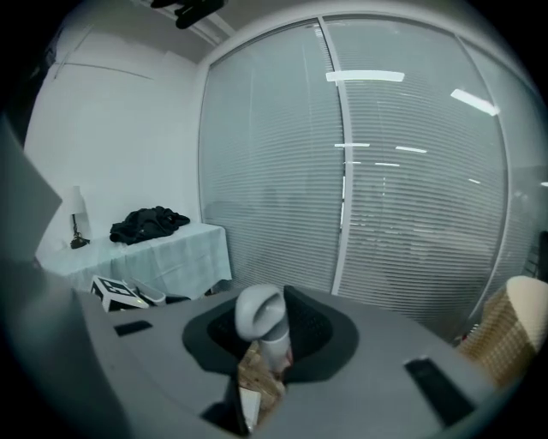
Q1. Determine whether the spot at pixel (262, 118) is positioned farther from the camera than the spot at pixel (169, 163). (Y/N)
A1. N

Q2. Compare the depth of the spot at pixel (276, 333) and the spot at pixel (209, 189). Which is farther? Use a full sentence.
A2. Of the spot at pixel (276, 333) and the spot at pixel (209, 189), the more remote from the camera is the spot at pixel (209, 189).

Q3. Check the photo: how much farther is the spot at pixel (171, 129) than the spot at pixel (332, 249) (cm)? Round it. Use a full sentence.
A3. How much farther the spot at pixel (171, 129) is than the spot at pixel (332, 249) from the camera: 25 cm.

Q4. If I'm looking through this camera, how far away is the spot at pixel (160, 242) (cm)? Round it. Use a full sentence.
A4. In this image, the depth of the spot at pixel (160, 242) is roughly 55 cm.

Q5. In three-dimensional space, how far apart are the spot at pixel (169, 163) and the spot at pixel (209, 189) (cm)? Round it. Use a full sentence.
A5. The spot at pixel (169, 163) and the spot at pixel (209, 189) sit about 53 cm from each other.

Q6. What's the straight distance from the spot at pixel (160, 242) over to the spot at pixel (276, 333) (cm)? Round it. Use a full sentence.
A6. As the crow flies, the spot at pixel (160, 242) to the spot at pixel (276, 333) is 76 cm.

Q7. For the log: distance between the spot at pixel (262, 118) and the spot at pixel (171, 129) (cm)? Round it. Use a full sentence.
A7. The spot at pixel (262, 118) and the spot at pixel (171, 129) sit about 95 cm from each other.

